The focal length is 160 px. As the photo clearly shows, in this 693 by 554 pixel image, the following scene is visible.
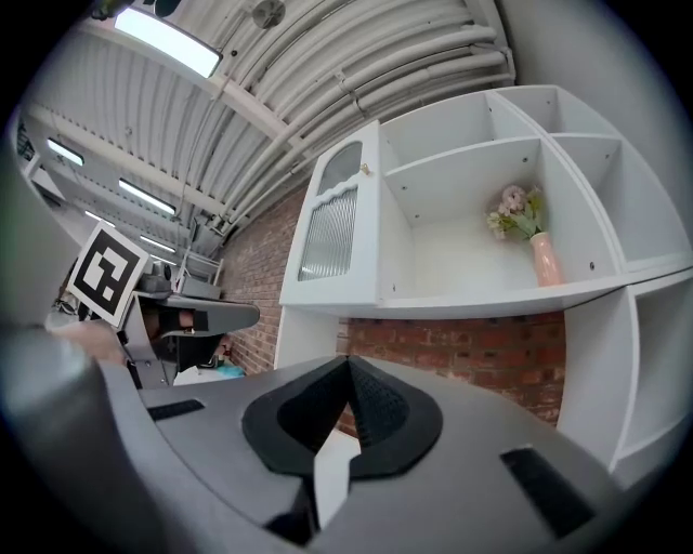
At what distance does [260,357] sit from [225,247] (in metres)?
2.902

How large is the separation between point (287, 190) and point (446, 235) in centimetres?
173.3

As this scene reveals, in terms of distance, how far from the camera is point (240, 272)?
1.704m

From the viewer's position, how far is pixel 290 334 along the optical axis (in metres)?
0.429

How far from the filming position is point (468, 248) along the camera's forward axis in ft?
1.351

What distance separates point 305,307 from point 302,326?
0.285 ft

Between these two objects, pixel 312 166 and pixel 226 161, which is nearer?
pixel 312 166

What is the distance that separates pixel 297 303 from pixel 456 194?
50.4 cm

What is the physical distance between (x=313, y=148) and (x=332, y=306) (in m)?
1.513

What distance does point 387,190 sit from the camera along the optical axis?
37.3cm

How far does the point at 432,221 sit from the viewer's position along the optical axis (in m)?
0.488

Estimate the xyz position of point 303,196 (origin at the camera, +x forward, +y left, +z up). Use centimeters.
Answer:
(133.5, 38.7, 69.9)

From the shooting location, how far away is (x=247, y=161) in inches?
61.81

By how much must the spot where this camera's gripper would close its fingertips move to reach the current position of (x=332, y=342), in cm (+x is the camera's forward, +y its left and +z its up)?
(46.0, 4.6, -19.1)

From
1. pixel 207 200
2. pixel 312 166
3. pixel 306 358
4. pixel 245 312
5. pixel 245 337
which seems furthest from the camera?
pixel 207 200

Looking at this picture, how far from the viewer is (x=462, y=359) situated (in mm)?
382

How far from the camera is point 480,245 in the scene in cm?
39.1

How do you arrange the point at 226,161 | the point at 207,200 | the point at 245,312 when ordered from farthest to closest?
1. the point at 207,200
2. the point at 226,161
3. the point at 245,312

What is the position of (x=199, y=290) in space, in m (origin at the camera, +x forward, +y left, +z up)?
(1.655, 1.878, -0.193)

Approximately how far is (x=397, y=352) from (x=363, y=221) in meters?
0.431

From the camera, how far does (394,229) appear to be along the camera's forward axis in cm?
37.2

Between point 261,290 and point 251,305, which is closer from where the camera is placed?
point 251,305

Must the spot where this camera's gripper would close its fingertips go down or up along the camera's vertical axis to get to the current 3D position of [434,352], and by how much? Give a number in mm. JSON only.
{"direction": "down", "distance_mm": 182}

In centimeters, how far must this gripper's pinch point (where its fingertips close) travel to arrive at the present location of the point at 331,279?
23.2

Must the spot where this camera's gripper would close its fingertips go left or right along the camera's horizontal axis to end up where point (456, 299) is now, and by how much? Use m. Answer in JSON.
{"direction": "right", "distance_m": 0.158}

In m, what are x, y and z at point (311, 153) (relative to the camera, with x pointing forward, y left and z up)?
(1.288, 0.335, 1.135)

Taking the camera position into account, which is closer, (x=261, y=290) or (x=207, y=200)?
(x=261, y=290)
